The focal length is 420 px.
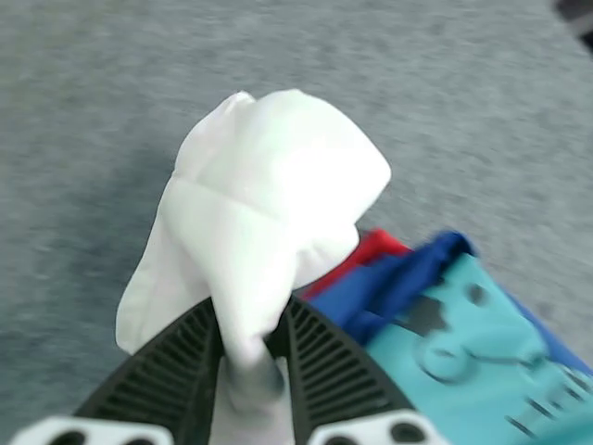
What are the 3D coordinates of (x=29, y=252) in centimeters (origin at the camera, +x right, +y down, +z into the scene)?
(-16.0, 2.1, 26.0)

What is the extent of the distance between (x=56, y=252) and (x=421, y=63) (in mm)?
300

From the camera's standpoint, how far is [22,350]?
24.4 cm

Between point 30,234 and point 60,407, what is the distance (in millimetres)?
105

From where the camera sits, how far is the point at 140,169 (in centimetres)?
28.5

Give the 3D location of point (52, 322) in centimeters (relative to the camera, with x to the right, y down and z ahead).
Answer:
(-14.0, 6.1, 25.0)

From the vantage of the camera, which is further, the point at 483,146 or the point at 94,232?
the point at 483,146

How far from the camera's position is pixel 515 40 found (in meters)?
0.363

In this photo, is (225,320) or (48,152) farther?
(48,152)

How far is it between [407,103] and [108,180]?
22.6 cm

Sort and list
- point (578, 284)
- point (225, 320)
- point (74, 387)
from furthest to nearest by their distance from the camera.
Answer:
point (578, 284)
point (74, 387)
point (225, 320)

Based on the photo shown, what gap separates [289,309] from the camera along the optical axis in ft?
0.388

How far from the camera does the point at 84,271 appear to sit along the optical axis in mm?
260

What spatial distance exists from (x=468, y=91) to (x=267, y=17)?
0.172m

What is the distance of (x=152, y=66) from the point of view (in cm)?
31.2

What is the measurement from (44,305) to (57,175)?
0.084m

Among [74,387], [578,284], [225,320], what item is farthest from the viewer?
[578,284]

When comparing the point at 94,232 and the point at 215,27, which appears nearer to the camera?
the point at 94,232

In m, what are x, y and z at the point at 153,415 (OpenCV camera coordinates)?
(-0.026, 0.038, 0.081)

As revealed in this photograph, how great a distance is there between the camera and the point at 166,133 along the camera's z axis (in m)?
0.297

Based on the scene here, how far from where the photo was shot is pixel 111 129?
29.3cm

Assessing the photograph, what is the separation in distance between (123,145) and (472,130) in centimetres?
25.8

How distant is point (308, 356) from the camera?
0.099m
